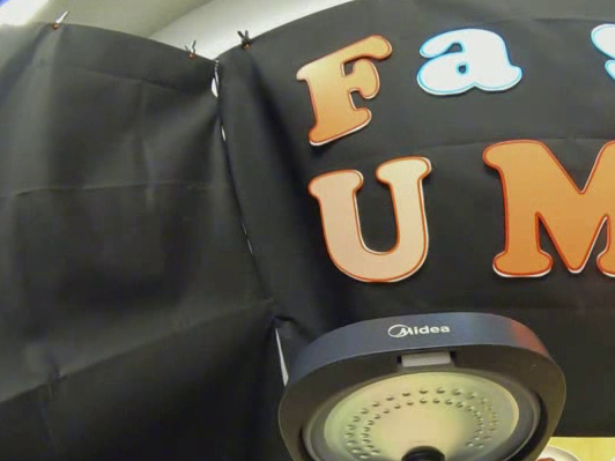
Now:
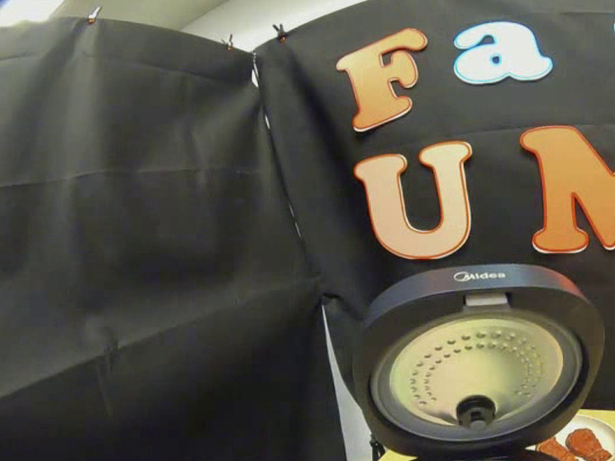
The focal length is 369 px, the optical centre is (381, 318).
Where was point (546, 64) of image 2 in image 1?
[515, 73]
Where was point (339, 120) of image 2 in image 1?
[295, 133]
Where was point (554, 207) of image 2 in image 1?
[516, 227]
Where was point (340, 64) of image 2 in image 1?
[300, 73]
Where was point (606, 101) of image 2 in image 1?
[577, 113]
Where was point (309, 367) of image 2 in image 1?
[262, 393]
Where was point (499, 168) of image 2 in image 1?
[461, 185]
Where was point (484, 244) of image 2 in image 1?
[442, 266]
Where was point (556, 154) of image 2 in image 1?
[521, 170]
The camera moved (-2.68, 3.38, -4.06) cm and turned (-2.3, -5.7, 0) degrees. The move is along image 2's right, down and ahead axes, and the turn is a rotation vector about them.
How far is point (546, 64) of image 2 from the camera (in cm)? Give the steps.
Same point in image 1: (515, 73)
Lens distortion: too large to triangulate
Depth by eye: about 58.4 cm
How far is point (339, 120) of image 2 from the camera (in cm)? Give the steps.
Same point in image 1: (295, 133)
Lens distortion: too large to triangulate
Depth by eye: about 85.9 cm
